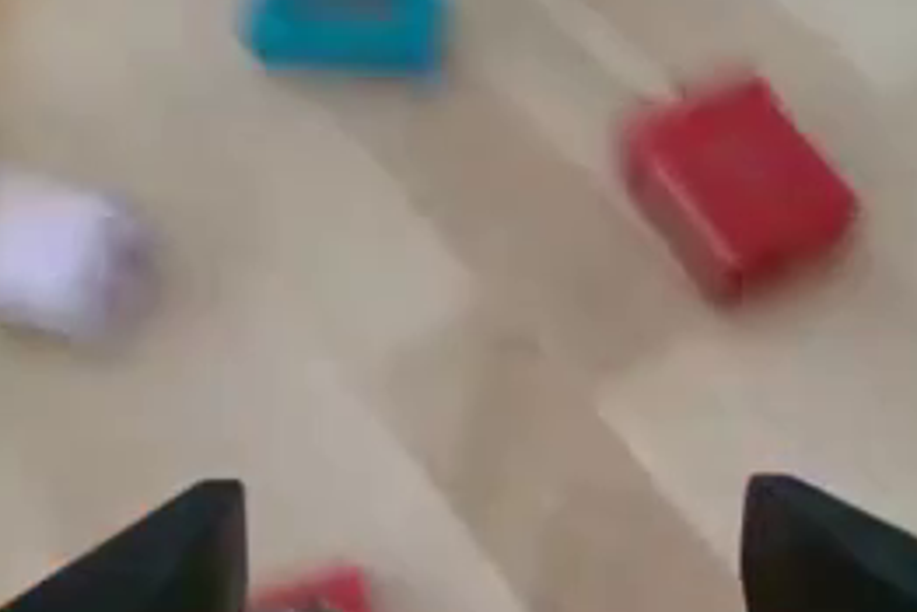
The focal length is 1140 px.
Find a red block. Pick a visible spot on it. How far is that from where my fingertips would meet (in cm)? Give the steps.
Where the fingertips would meet: at (512, 529), depth ≈ 10.9 cm
Red block: at (736, 187), depth ≈ 31.6 cm
Forward = object depth - fingertip depth = 31.6 - 10.9 = 20.7 cm
Right of the fingertips ≈ 8.3 cm
Down from the fingertips ≈ -6.0 cm
Distance = √(forward² + right² + down²) = √(20.7² + 8.3² + (-6.0)²) = 23.1 cm
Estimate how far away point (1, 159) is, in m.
0.39
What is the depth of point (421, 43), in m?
0.38
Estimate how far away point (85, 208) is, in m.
0.34
